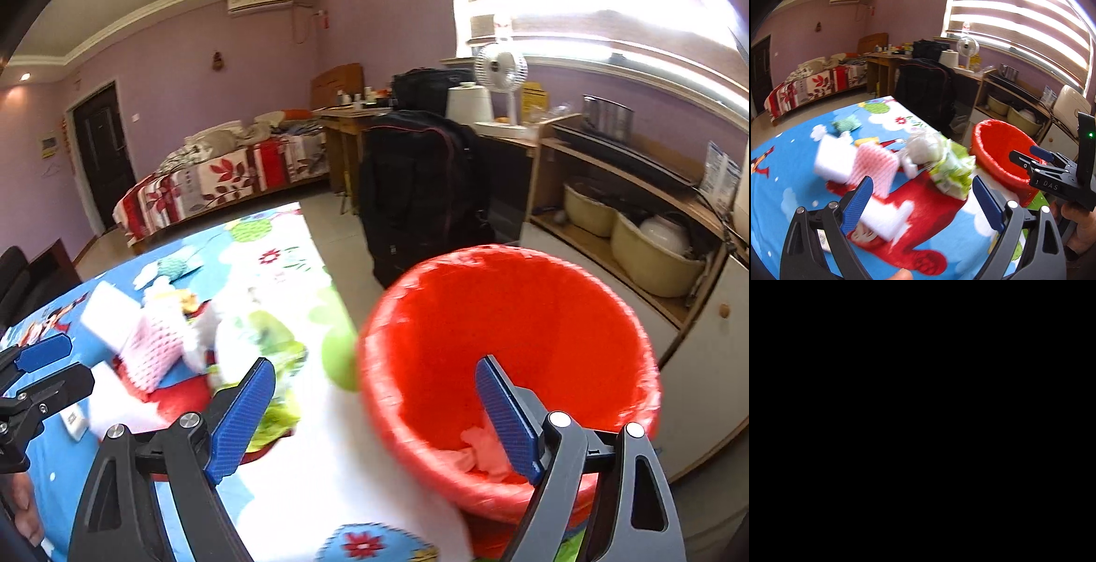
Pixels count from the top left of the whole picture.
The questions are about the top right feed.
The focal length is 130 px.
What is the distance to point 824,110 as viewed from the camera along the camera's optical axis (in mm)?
1526

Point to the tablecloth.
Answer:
(794, 172)

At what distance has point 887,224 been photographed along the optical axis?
0.133 m

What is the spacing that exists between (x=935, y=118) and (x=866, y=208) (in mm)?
853

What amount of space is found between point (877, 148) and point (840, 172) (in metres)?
0.079

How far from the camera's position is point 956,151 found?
26.0 centimetres

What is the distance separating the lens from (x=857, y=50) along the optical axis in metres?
2.483

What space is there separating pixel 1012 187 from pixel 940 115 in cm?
76.1

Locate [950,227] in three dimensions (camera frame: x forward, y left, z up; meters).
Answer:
(0.182, -0.044, -0.140)

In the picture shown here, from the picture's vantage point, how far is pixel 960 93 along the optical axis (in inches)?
48.69

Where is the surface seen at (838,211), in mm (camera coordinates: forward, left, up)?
(62, 52, -43)

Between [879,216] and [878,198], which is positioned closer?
[879,216]

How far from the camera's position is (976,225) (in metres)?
0.185

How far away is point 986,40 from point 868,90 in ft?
6.249

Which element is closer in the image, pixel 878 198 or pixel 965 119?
pixel 878 198

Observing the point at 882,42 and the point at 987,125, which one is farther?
the point at 882,42

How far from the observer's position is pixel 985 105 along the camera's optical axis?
853 millimetres

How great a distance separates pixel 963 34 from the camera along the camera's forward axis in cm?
89.9

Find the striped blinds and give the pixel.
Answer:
(1021,28)
